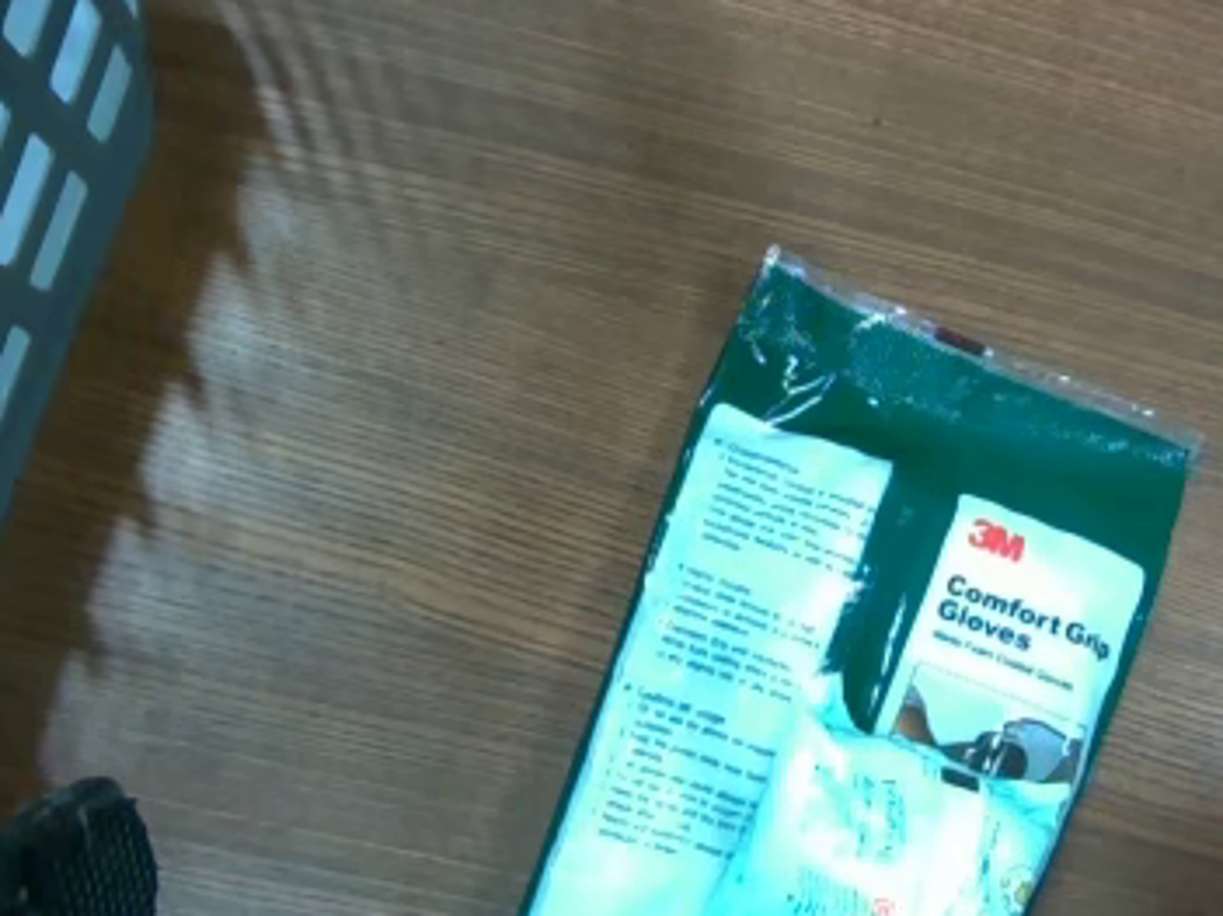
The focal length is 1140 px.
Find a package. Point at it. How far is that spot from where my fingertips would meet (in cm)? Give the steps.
Where the fingertips would meet: pixel (731, 841), depth ≈ 9.5 cm
Package: pixel (914, 538), depth ≈ 30.1 cm
Forward = object depth - fingertip depth = 30.1 - 9.5 = 20.6 cm
Right of the fingertips ≈ 4.6 cm
Down from the fingertips ≈ -0.8 cm
Straight-line distance = √(forward² + right² + down²) = √(20.6² + 4.6² + (-0.8)²) = 21.1 cm
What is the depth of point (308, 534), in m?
0.296
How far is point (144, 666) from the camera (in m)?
0.287
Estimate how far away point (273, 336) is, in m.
0.301
